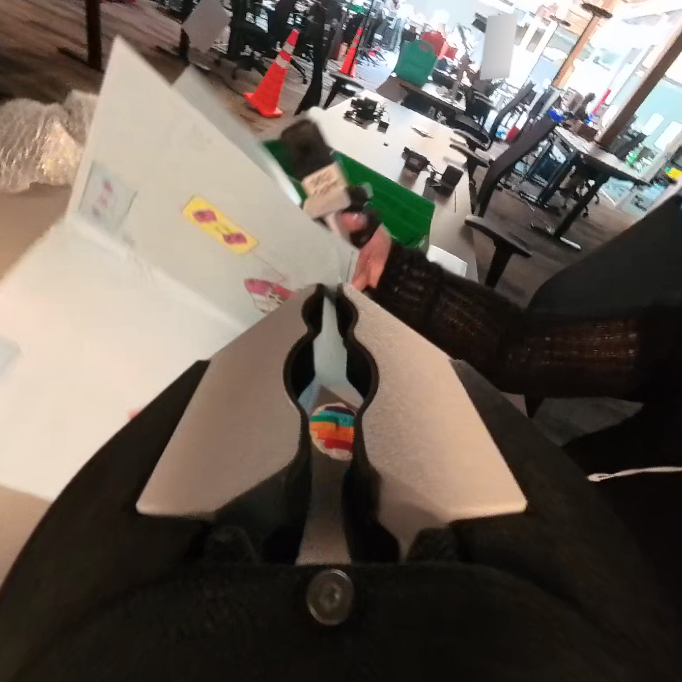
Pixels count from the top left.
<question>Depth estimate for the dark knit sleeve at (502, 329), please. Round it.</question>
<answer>Roughly 47 cm.</answer>
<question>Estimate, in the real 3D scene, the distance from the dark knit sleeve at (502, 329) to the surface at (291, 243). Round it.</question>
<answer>The distance is about 36 cm.</answer>
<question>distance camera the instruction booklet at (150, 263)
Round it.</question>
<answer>21 cm or so.</answer>
